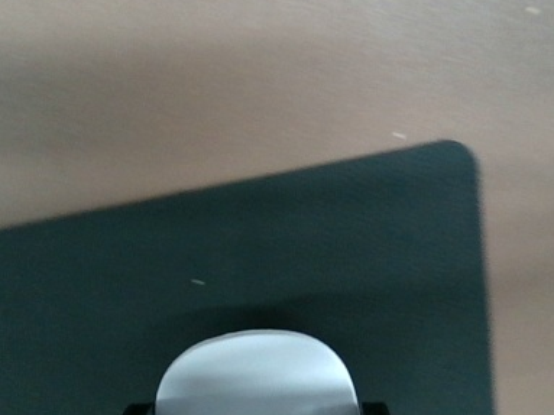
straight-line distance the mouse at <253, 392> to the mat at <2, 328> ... 8.4 cm
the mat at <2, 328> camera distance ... 17.9 cm
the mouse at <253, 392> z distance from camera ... 15.9 cm
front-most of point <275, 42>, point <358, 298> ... point <275, 42>
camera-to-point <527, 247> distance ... 18.0 cm
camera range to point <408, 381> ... 19.2 cm
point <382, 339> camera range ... 18.7 cm
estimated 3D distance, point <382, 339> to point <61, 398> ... 10.9 cm
